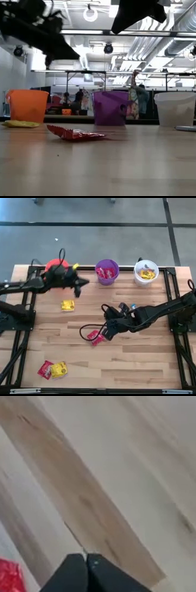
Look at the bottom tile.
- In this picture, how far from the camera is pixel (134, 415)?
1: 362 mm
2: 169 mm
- 1
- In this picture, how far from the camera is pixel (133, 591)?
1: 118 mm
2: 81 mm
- 2
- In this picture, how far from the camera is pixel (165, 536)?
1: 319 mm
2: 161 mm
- 1
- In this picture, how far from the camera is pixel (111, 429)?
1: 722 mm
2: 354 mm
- 2
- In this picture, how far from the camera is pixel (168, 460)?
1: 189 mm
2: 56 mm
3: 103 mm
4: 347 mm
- 4
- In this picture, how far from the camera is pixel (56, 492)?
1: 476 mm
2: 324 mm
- 2
